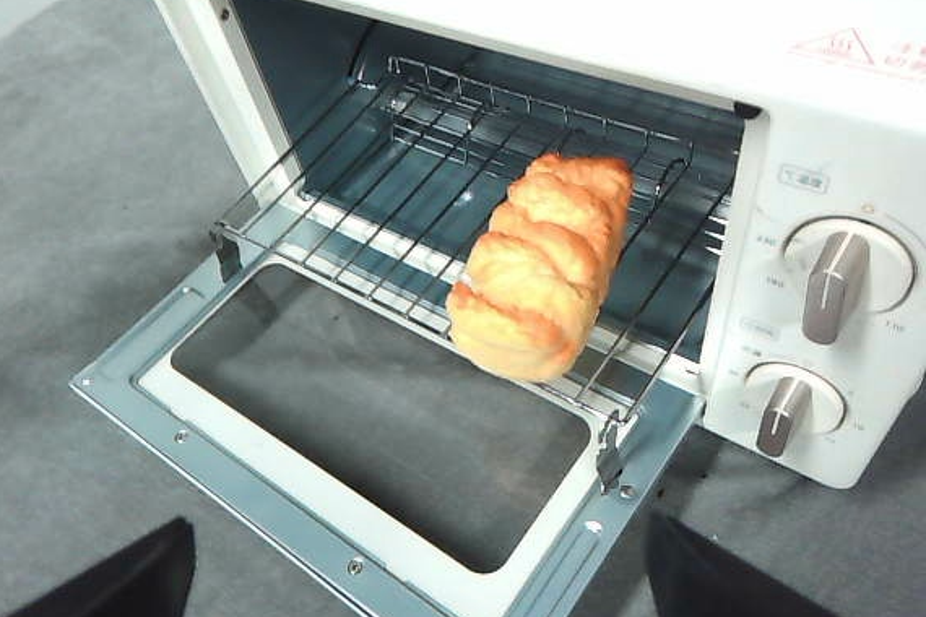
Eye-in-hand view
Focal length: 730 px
Query: Quick check: the bread at (527, 299) wider than 4in? Answer yes or no.
Result: no
Query: What is the longest dimension of the bread at (527, 299), in inches?
Result: It measures roughly 4.1in.
Query: Which is closest to the camera between the red-and-white warning sticker at (891, 57) and the oven at (458, 499)?
Result: Should be the red-and-white warning sticker.
